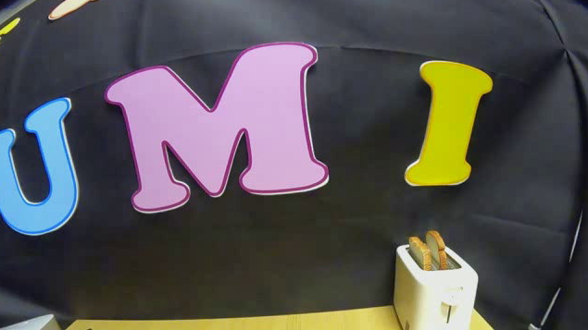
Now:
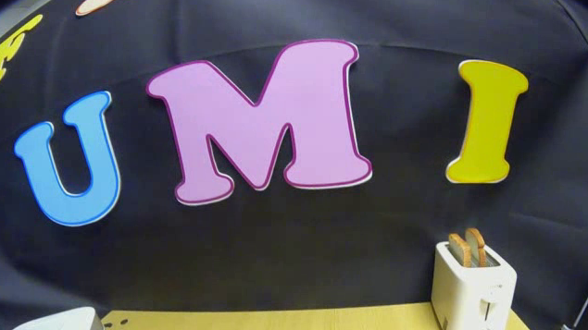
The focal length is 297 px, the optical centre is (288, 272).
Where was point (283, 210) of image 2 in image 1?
[239, 216]
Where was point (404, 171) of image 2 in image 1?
[362, 175]
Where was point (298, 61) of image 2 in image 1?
[255, 65]
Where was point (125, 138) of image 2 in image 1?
[84, 145]
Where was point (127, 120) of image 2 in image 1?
[86, 127]
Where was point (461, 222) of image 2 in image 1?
[421, 225]
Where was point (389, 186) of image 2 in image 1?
[347, 190]
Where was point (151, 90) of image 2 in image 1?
[109, 96]
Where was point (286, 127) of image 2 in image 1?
[242, 132]
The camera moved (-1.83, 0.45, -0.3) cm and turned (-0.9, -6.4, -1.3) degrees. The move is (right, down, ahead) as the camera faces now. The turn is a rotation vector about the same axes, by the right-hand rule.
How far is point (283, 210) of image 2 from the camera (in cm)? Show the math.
In image 1: (239, 216)
Lens distortion: too large to triangulate
Depth ≈ 53.8 cm
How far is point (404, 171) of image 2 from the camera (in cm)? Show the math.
In image 1: (362, 175)
Lens distortion: too large to triangulate
Depth ≈ 47.8 cm
